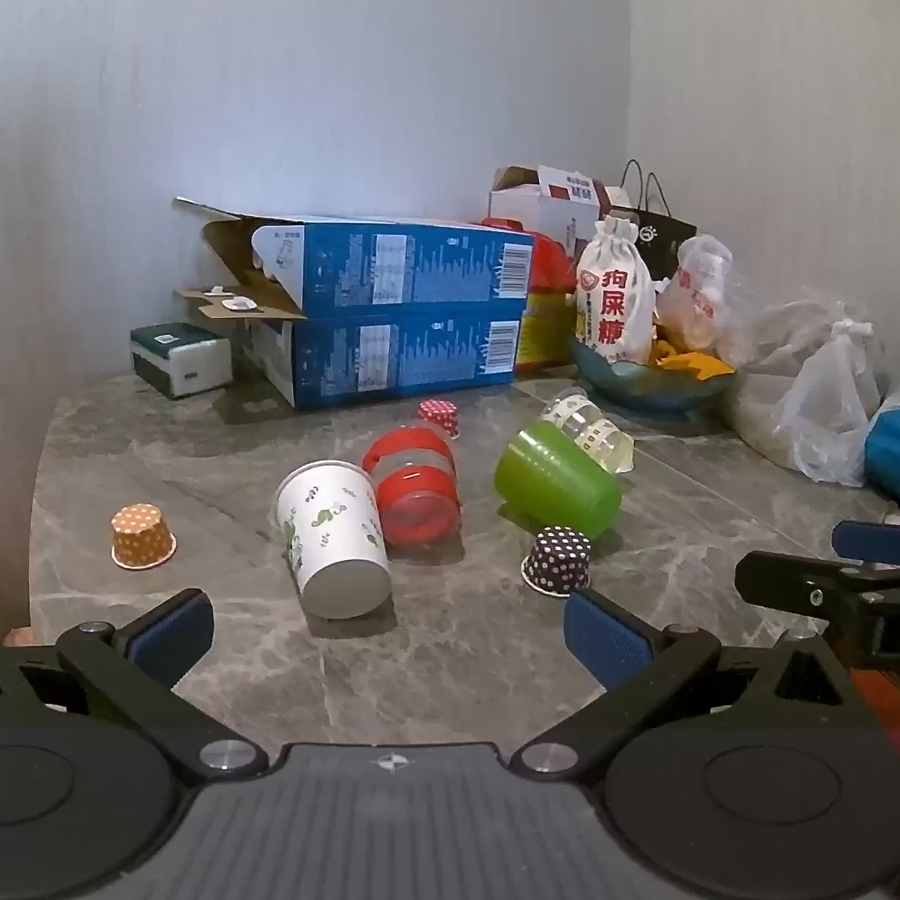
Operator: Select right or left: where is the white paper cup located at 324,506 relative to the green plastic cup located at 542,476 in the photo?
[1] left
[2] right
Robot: 1
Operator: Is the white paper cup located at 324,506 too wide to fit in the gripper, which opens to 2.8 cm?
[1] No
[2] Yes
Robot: 2
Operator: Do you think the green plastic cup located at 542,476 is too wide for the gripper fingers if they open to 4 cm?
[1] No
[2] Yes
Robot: 2
